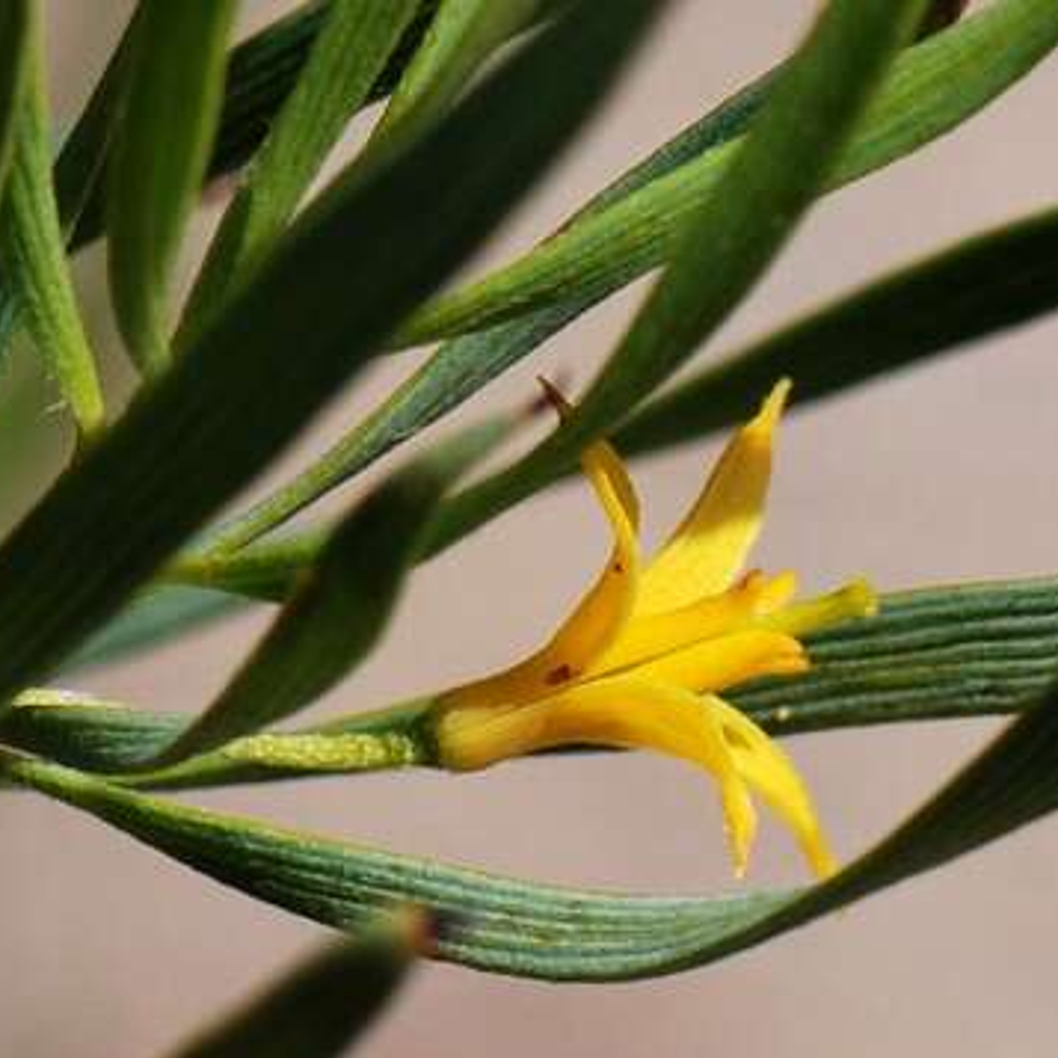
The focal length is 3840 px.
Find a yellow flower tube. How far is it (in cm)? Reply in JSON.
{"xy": [671, 650], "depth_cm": 11.0}
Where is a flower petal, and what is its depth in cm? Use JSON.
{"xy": [609, 727], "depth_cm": 11.0}
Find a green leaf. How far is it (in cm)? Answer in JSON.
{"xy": [846, 674], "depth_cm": 12.2}
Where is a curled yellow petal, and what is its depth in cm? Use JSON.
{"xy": [588, 611], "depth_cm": 10.9}
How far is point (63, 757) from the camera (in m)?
0.113
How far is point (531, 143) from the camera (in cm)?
8.3
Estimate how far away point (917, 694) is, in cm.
12.1
